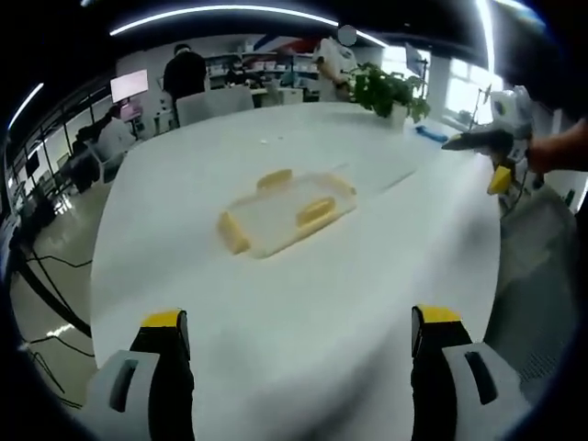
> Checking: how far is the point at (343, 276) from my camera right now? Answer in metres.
0.193 m
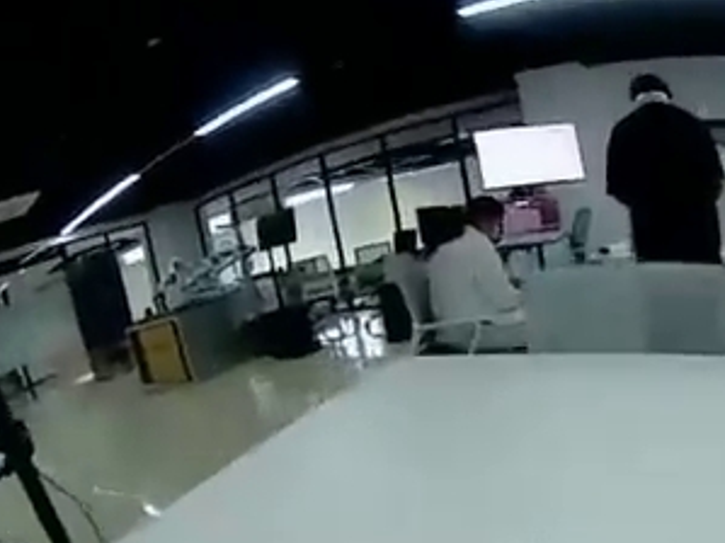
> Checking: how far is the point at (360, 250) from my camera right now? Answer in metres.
5.814 m
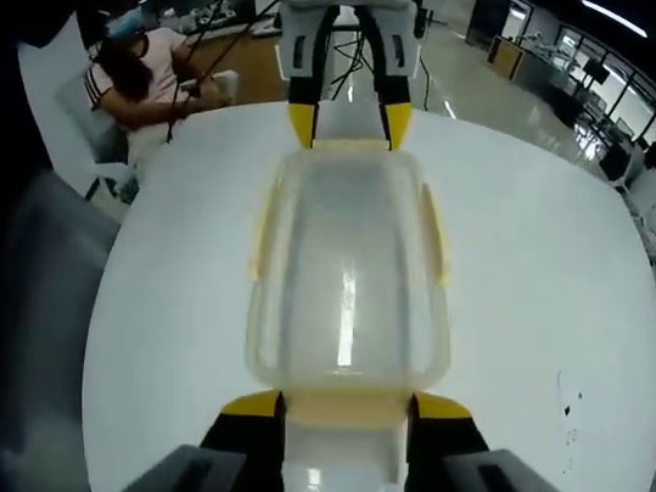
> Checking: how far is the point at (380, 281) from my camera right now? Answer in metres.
0.218 m
